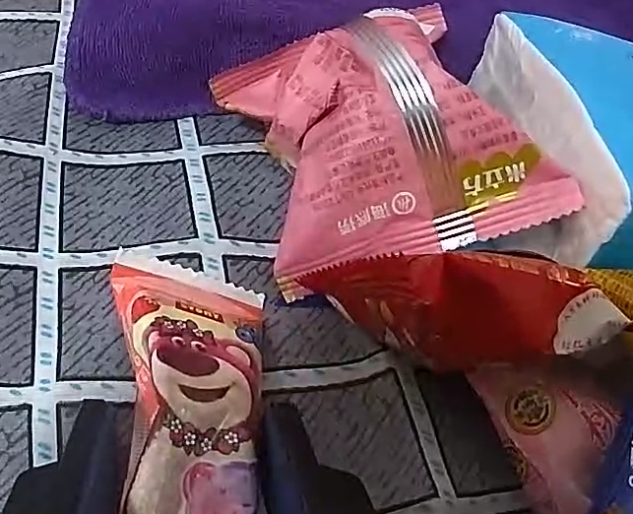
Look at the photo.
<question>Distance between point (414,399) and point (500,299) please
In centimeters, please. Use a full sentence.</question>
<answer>The distance of point (414,399) from point (500,299) is about 3.8 centimeters.</answer>
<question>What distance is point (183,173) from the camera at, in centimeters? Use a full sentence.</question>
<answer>The z-distance from the camera to point (183,173) is 17.3 centimeters.</answer>
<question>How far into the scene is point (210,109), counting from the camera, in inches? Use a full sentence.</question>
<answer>Point (210,109) has a depth from the camera of 7.6 inches.</answer>
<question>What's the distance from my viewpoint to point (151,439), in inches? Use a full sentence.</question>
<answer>The camera sees point (151,439) at a depth of 4.0 inches.</answer>
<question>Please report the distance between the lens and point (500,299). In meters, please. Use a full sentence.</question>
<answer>Point (500,299) appears at a camera distance of 0.116 meters.</answer>
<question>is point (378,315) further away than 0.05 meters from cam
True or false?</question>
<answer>true</answer>
